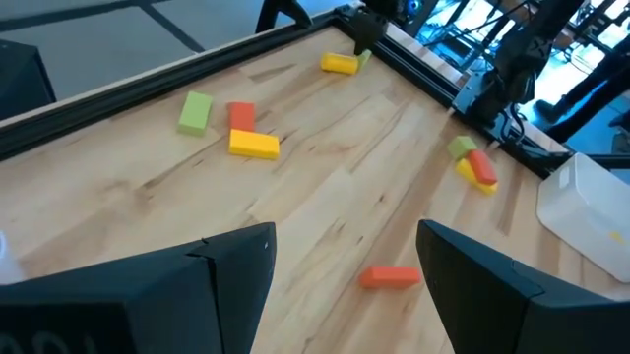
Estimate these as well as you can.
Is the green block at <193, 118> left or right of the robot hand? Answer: left
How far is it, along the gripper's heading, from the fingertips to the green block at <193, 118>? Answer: 0.289 meters
